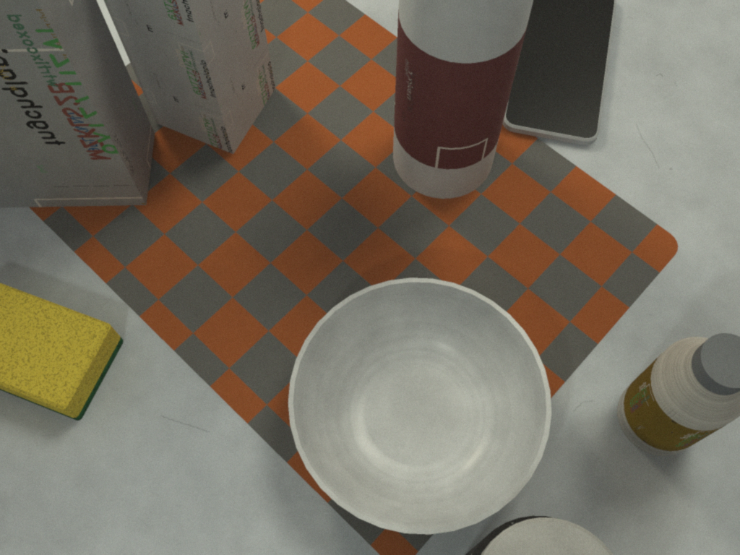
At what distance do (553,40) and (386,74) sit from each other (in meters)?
0.138

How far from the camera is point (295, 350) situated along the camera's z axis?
525 mm

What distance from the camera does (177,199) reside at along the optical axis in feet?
1.886

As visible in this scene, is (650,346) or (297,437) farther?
(650,346)

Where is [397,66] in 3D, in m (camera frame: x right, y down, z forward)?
(0.018, -0.133, 0.487)

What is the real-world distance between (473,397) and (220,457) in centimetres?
16.8

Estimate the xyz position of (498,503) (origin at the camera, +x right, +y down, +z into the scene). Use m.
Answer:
(0.073, 0.129, 0.440)

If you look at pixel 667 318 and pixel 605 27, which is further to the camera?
pixel 605 27

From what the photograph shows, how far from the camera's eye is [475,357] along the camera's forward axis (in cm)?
50.9

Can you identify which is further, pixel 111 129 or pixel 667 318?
pixel 667 318

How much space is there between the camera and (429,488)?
47.7 cm

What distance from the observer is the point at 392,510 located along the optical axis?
0.456 metres

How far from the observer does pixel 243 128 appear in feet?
1.934

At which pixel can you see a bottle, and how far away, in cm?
(683, 394), 41.9 cm

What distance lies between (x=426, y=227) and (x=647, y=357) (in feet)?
0.578

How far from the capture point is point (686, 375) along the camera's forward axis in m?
0.417

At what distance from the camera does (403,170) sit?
56.7cm

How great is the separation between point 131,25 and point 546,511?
0.405 metres
